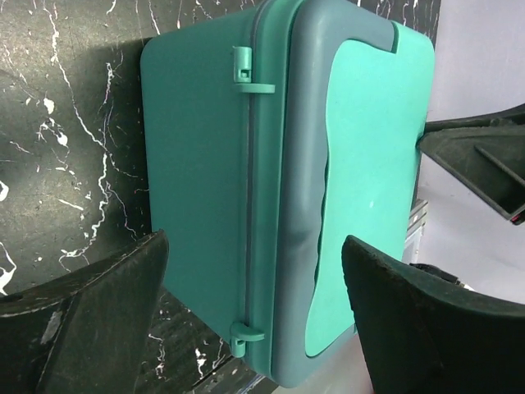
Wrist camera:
- The gripper tips — how far from the hinge located at (243, 53)?
A) 3.2 inches B) 14.1 inches C) 29.6 inches D) 6.8 inches
- A
